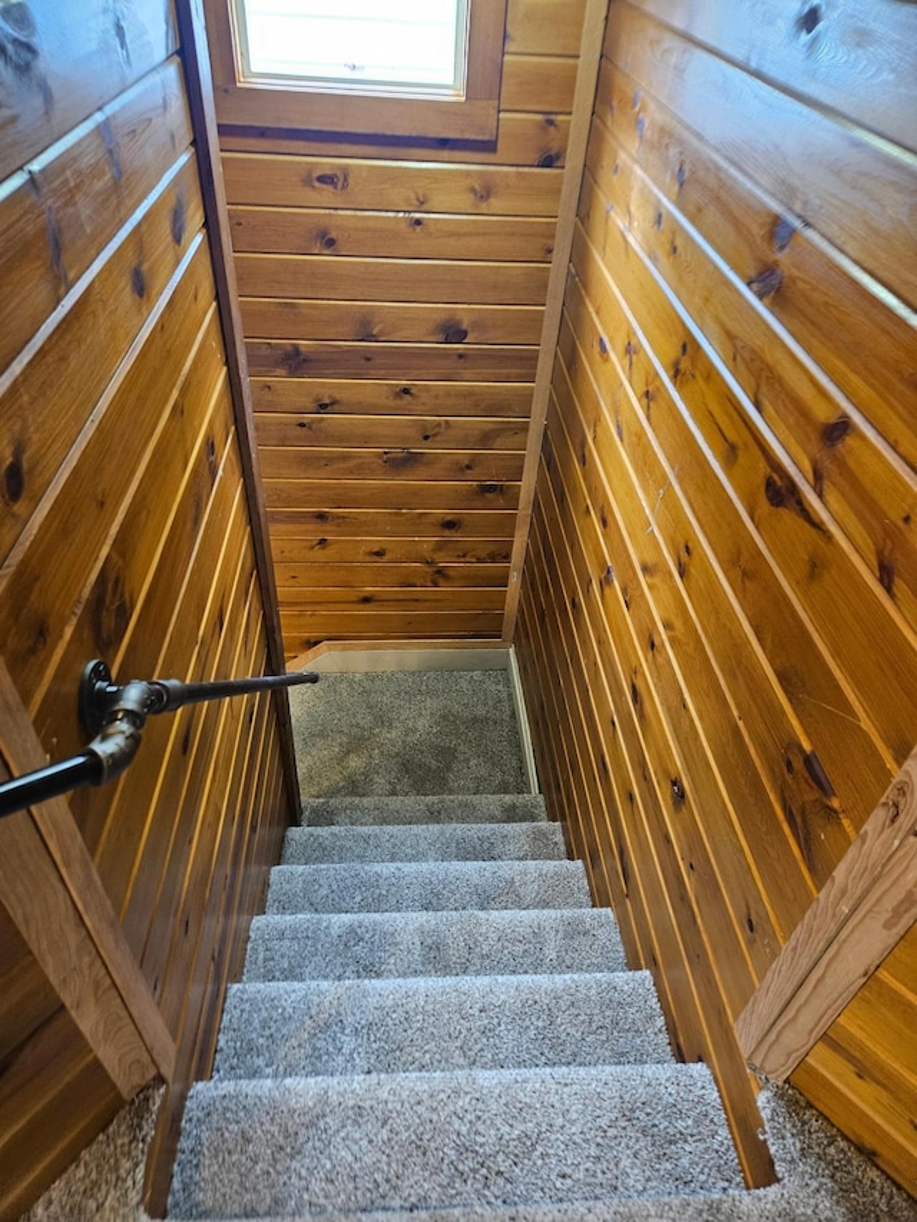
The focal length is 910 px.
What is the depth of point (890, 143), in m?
1.115
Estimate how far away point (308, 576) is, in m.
3.343
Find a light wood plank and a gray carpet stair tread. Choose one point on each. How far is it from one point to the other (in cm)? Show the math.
Light wood plank: at (390, 185), depth ≈ 236.1 cm
Gray carpet stair tread: at (449, 1142), depth ≈ 138.1 cm
Difference in the image plane ≈ 191.3 cm
Depth difference = 236.1 - 138.1 = 98.0 cm
Straight-line distance = √(difference in the image plane² + depth difference²) = √(191.3² + 98.0²) = 214.9 cm
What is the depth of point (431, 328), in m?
2.645
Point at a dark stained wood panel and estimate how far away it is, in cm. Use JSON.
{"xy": [390, 234], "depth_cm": 244.6}
